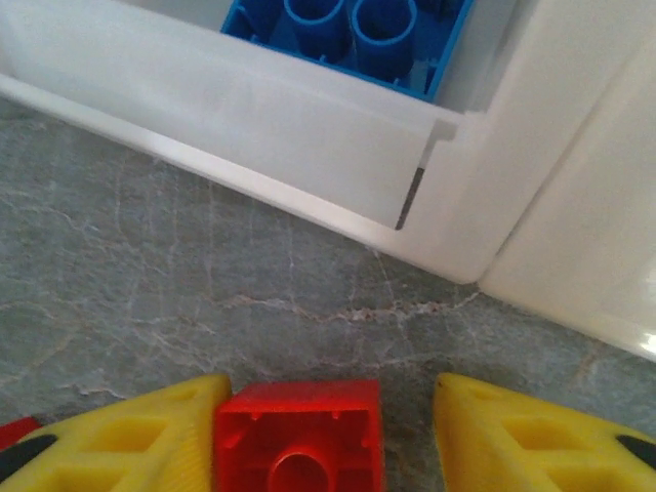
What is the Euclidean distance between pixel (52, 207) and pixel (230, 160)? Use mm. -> 77
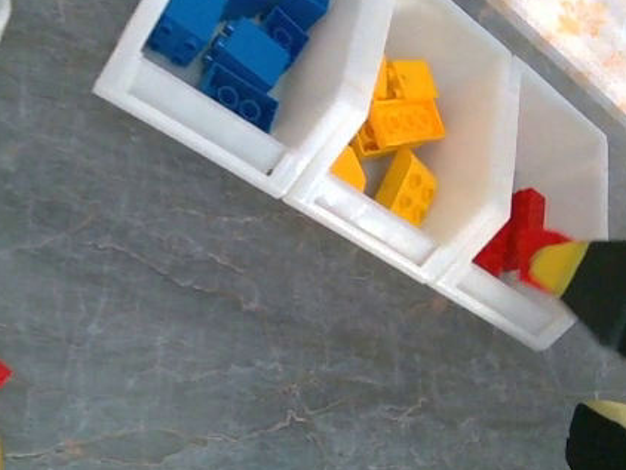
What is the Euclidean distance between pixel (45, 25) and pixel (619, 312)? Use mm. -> 333
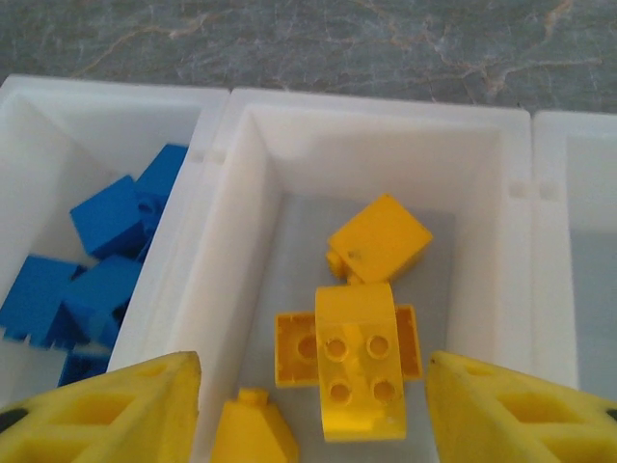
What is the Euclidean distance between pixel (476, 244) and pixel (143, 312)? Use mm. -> 130
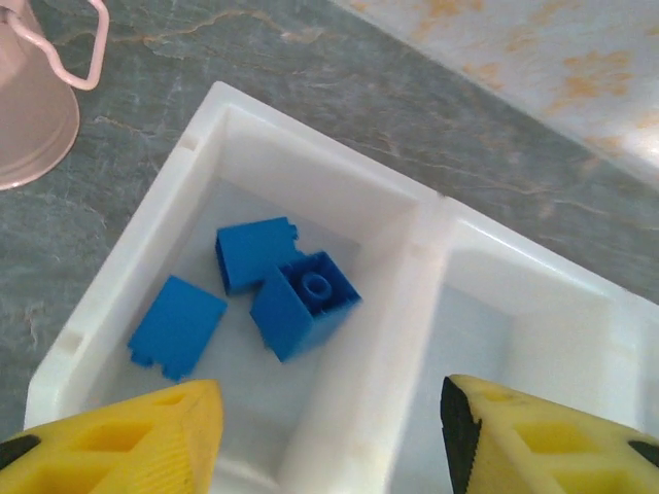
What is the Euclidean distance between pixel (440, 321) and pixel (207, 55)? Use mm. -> 238
